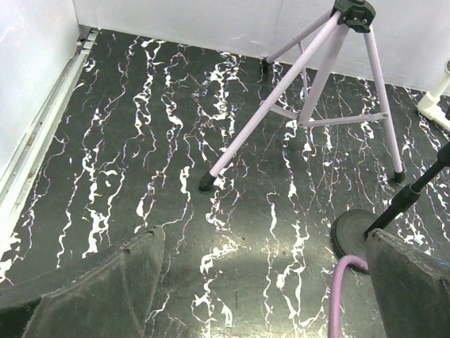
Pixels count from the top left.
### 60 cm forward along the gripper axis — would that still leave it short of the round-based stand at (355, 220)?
No

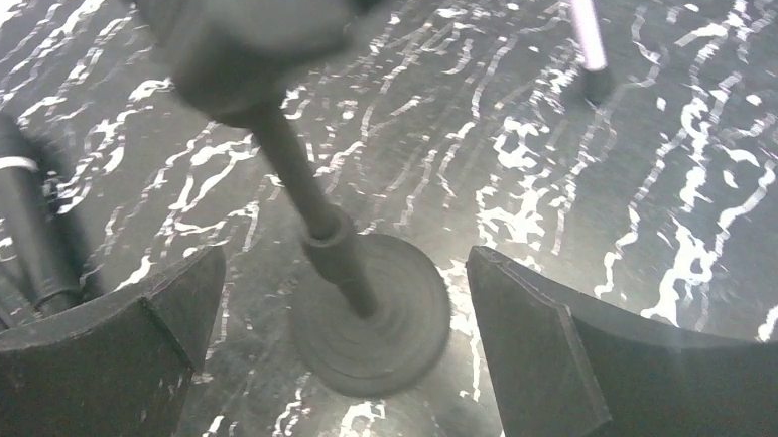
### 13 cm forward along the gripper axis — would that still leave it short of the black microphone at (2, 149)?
Yes

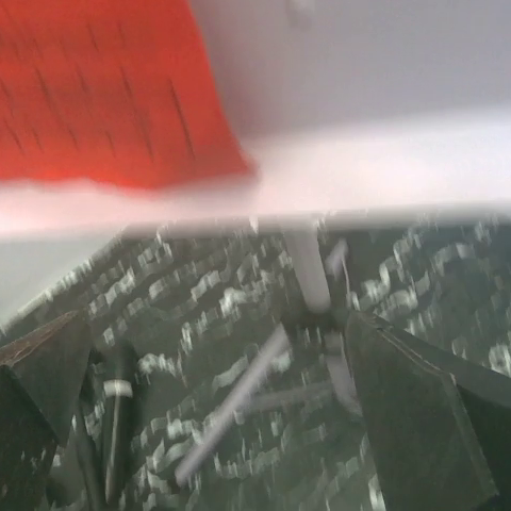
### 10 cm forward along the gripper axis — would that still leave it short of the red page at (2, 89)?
No

